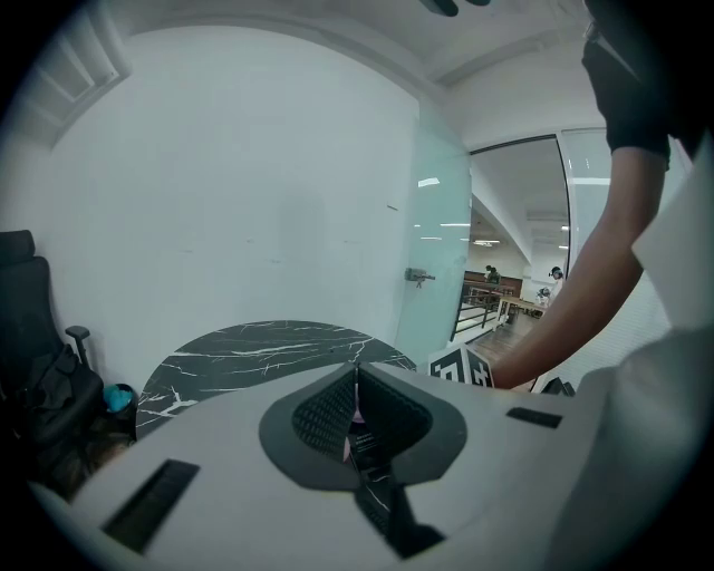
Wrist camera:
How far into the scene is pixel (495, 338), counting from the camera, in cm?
262.4
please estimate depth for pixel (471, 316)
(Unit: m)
2.974
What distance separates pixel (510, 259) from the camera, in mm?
3595
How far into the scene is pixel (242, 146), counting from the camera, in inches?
22.0
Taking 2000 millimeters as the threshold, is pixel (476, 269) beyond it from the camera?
yes
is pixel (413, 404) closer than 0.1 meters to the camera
yes
